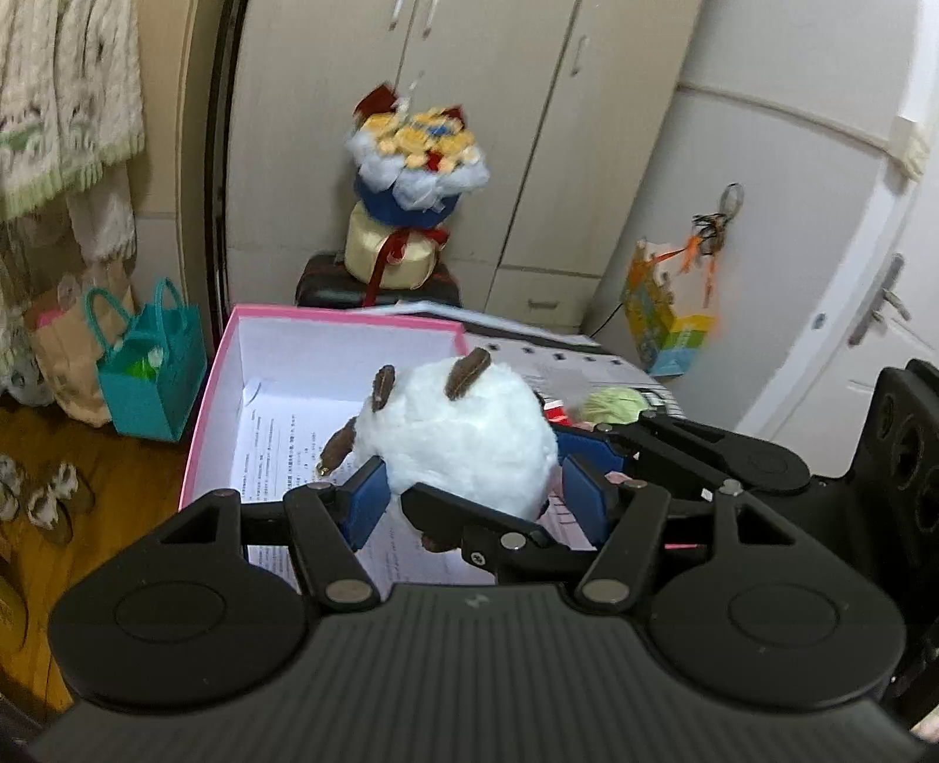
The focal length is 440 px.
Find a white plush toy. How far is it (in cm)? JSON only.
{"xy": [464, 427], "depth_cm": 14.9}
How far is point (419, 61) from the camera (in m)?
0.782
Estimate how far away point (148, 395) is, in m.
0.743
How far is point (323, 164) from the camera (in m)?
0.877
